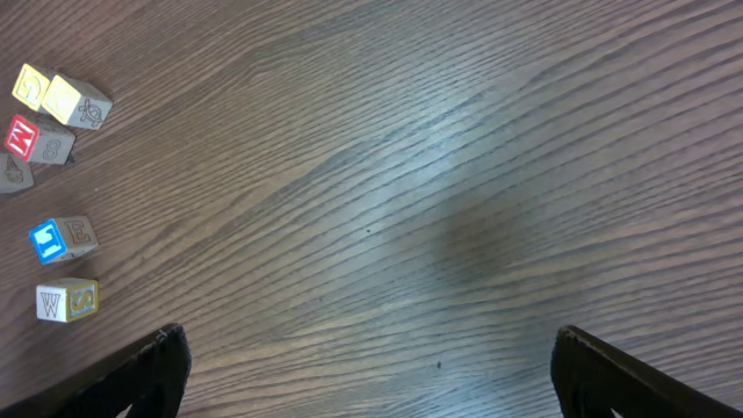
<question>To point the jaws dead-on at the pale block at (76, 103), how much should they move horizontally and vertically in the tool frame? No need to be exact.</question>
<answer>left: 9 inches, then up: 1 inch</answer>
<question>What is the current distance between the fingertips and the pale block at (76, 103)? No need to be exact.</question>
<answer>13 inches</answer>
